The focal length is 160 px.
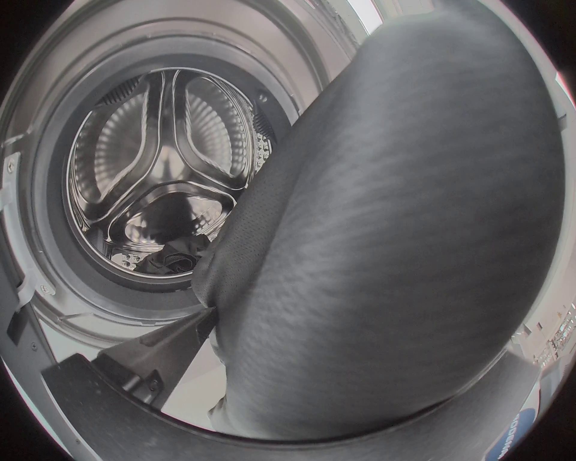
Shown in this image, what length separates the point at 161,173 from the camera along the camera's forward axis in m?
0.294

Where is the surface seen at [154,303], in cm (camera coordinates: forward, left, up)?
(16.1, 18.3, -10.1)

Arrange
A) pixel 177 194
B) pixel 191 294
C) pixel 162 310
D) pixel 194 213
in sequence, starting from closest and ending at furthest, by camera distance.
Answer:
pixel 162 310
pixel 191 294
pixel 177 194
pixel 194 213

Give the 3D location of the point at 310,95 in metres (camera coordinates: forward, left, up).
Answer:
(0.162, -0.030, 0.174)

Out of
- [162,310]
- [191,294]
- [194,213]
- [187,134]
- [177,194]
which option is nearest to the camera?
[162,310]

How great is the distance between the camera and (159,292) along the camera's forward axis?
19.1 centimetres

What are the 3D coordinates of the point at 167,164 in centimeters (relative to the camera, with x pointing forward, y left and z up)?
(29.5, 28.1, 15.5)

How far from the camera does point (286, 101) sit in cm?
14.1

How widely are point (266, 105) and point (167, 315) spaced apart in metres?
0.292

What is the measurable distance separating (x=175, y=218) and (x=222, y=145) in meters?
0.247

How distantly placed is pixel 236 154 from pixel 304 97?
12.92 inches

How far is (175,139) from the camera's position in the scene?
281 millimetres

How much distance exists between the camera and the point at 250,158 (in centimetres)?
46.3

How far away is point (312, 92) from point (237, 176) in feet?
1.202

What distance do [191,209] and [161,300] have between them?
30.3 centimetres

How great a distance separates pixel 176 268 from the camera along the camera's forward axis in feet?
0.818

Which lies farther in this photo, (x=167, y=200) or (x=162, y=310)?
(x=167, y=200)

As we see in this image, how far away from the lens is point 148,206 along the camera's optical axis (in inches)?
12.35

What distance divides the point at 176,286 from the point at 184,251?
99 mm

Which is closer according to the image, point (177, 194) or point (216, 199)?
point (177, 194)

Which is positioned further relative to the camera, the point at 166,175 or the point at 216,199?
the point at 216,199

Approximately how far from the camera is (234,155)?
42.8 centimetres

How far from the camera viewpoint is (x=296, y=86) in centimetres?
14.4
